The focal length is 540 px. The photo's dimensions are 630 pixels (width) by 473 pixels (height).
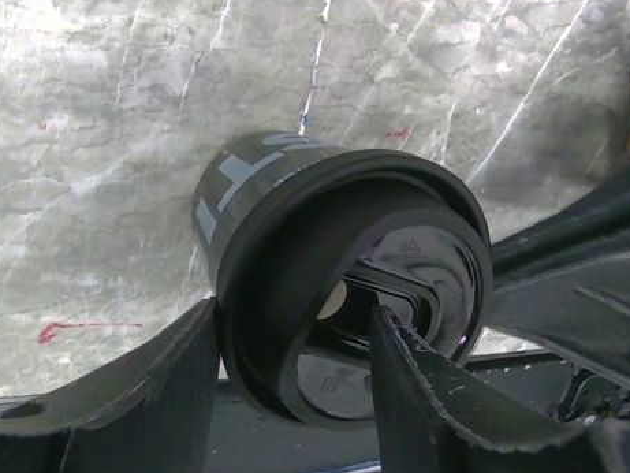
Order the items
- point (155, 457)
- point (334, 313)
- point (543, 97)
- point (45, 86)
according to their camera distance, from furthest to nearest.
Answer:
point (543, 97), point (45, 86), point (334, 313), point (155, 457)

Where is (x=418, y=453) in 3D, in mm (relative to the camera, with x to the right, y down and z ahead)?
(15, 32, 78)

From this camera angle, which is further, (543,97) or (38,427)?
(543,97)

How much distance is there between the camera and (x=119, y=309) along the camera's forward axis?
0.738 ft

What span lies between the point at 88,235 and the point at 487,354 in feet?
0.841

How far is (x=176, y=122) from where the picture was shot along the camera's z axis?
0.206 metres

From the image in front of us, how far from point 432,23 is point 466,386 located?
19.2cm

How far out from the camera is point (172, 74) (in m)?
0.199

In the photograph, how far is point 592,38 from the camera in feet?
0.921

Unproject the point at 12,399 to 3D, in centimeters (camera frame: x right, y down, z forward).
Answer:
(-12.6, 6.8, 21.9)

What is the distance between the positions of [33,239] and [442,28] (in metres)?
0.192

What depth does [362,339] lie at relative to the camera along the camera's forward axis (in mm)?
149

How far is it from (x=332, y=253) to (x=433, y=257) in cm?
3.3

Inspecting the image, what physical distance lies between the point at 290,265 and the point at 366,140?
128mm

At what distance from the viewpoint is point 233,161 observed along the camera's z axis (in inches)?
7.68

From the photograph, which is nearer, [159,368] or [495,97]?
[159,368]

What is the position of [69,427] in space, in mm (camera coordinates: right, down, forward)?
(-29, 22, 61)

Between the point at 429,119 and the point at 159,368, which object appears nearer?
the point at 159,368

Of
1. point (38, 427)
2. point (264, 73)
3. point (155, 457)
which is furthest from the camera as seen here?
point (264, 73)

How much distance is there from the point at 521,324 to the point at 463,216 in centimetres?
4.7

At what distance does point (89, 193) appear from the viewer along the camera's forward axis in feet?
0.663

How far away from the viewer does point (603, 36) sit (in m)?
0.283

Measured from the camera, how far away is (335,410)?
0.489 ft
